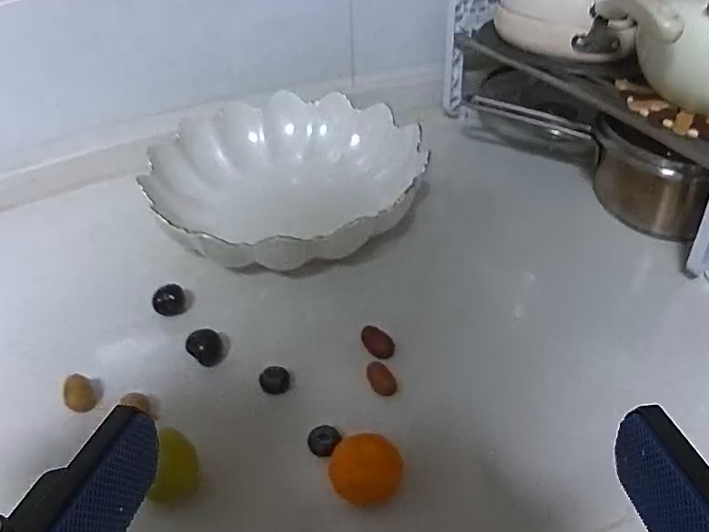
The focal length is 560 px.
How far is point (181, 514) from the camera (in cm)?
30.6
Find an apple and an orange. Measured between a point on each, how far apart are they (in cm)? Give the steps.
Apple: at (177, 465), depth ≈ 30.1 cm
Orange: at (366, 467), depth ≈ 30.9 cm
Gap in the image plane ≈ 11.4 cm
Depth gap = 30.9 - 30.1 = 0.8 cm
Distance = √(gap in the image plane² + depth gap²) = √(11.4² + 0.8²) = 11.4 cm
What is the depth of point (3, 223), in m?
0.56
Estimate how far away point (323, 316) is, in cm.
45.3
